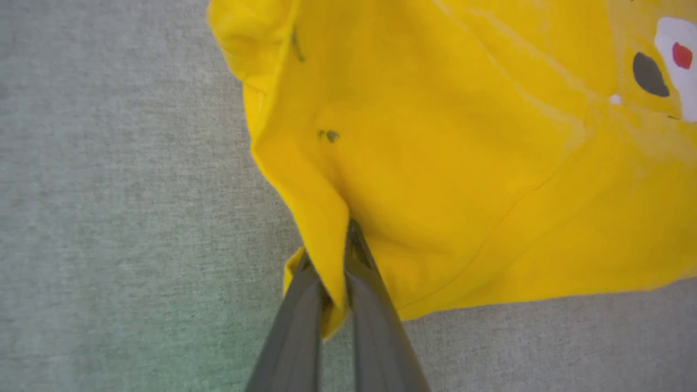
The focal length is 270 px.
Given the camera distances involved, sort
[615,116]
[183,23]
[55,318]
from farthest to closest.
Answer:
[615,116]
[183,23]
[55,318]

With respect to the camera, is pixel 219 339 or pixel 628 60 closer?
pixel 219 339

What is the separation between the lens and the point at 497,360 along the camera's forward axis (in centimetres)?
10.6

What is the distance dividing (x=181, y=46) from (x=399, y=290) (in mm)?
119

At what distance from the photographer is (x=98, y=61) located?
0.092 m

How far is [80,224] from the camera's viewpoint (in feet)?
0.272

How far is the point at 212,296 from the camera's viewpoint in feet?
0.286

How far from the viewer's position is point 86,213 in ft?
0.274

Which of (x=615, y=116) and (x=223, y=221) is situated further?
(x=615, y=116)

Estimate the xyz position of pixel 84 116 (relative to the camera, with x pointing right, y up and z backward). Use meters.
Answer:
(-0.090, 0.024, -0.088)

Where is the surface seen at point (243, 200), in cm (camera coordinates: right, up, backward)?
(-3.6, -0.4, -9.3)

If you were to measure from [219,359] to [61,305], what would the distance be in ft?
0.169

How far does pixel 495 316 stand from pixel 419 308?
0.038 meters

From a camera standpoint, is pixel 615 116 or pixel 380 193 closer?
pixel 380 193

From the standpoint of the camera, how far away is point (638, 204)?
0.126 meters

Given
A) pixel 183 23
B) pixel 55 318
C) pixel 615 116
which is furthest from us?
pixel 615 116

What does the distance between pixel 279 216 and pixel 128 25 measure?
9.1 centimetres

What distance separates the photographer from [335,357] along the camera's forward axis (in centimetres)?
9.2

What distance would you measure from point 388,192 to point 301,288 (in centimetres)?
4.7

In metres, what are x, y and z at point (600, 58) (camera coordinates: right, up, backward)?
(0.137, 0.070, -0.139)

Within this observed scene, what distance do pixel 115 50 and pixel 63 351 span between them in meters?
0.102

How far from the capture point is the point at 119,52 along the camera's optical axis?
0.307 feet

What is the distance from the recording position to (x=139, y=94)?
0.092 m
